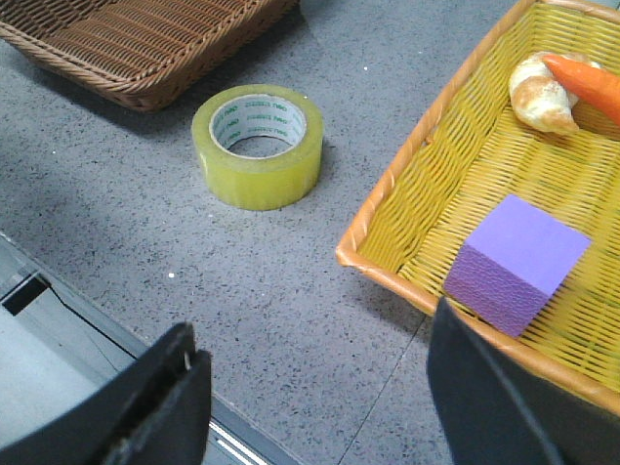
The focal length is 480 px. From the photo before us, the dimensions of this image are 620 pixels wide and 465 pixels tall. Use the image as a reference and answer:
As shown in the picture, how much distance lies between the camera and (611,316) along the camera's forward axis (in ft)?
1.165

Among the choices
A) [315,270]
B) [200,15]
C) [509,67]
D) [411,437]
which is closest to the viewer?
[411,437]

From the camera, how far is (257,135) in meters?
0.468

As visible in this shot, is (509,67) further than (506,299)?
Yes

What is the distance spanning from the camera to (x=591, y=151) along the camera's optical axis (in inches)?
17.87

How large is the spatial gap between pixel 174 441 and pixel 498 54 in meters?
0.462

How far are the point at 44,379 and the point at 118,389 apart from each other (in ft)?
3.923

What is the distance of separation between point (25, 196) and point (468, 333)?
420 millimetres

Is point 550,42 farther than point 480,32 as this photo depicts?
No

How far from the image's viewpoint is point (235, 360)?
13.13 inches

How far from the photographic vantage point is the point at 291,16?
23.29 inches

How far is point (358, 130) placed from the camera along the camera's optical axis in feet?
1.565

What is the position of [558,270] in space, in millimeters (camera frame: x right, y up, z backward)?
(153, -23, -301)

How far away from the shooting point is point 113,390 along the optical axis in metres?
0.083

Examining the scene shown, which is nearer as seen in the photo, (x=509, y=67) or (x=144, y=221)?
(x=144, y=221)

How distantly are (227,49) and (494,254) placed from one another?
0.345 m

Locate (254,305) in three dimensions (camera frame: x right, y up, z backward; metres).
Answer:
(-0.041, -0.054, -0.359)

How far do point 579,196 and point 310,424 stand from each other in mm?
302

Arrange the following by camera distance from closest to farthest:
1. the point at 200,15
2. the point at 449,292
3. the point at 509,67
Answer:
the point at 449,292, the point at 509,67, the point at 200,15

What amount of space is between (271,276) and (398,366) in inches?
4.51

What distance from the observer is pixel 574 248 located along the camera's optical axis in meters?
0.311

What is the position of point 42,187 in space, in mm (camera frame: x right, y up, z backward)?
(-233, 40, -420)

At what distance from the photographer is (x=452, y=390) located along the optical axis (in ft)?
0.327
